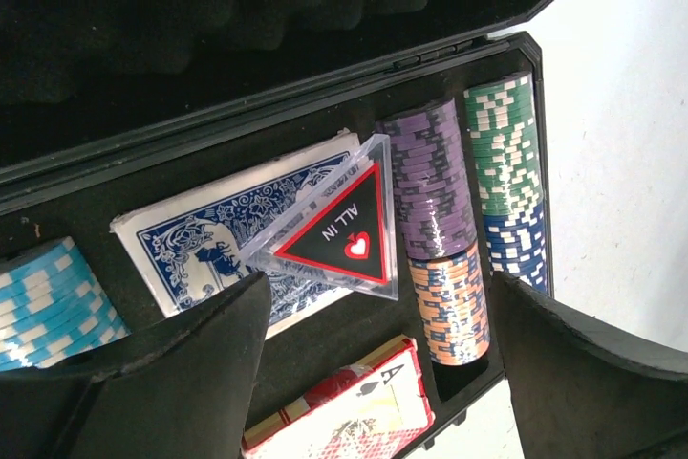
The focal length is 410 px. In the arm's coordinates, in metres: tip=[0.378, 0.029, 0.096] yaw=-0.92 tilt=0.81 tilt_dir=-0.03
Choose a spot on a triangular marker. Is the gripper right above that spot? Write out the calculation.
Triangular marker: pixel (326, 243)
Going straight down, the gripper lands at: (351, 263)
Offset right in the picture: about -0.011 m
Offset up in the picture: about 0.011 m
Picture right, in the arm's axes = (cos(yaw), sin(yaw)) = (cos(-0.92), sin(-0.92)) = (0.606, -0.796)
Picture up, in the arm's axes = (-sin(yaw), cos(yaw)) = (0.796, 0.606)
Move = offset right * picture right + offset up * picture up = -0.011 * (0.606, -0.796) + 0.011 * (0.796, 0.606) = (0.002, 0.015) m
Goal = tip + move = (0.378, 0.029) + (0.002, 0.015) = (0.380, 0.044) m
Distance to move = sqrt(0.002^2 + 0.015^2) = 0.015 m
Lined up (within 0.02 m)? 0.015 < 0.02, so yes
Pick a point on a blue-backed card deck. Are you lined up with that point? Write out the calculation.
Blue-backed card deck: pixel (182, 236)
Going straight down, the gripper lands at: (351, 263)
Offset right in the picture: about -0.059 m
Offset up in the picture: about 0.020 m
Picture right, in the arm's axes = (cos(yaw), sin(yaw)) = (cos(-0.92), sin(-0.92)) = (0.606, -0.796)
Picture up, in the arm's axes = (-sin(yaw), cos(yaw)) = (0.796, 0.606)
Move = offset right * picture right + offset up * picture up = -0.059 * (0.606, -0.796) + 0.020 * (0.796, 0.606) = (-0.020, 0.059) m
Goal = tip + move = (0.378, 0.029) + (-0.020, 0.059) = (0.358, 0.088) m
Distance to move = sqrt((-0.020)^2 + 0.059^2) = 0.062 m
Lined up (within 0.02 m)? 0.062 >= 0.02, so no
